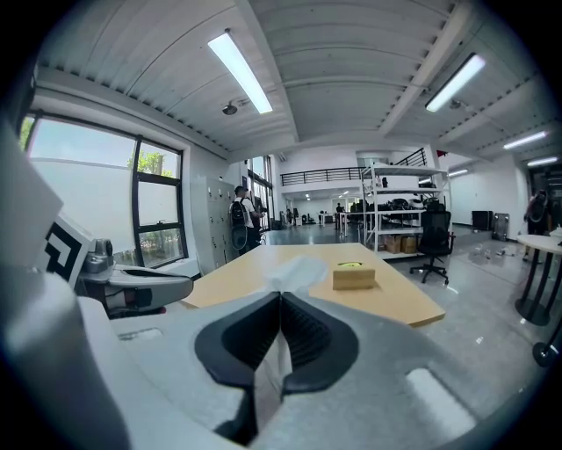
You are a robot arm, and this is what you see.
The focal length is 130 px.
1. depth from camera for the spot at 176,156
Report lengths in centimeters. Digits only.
203.7
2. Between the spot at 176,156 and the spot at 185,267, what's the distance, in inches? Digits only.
85.1
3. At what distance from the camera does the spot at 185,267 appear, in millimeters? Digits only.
1968
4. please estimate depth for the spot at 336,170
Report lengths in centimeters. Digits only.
471.4
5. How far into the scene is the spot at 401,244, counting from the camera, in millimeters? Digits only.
1978
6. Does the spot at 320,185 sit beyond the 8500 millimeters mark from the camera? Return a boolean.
False
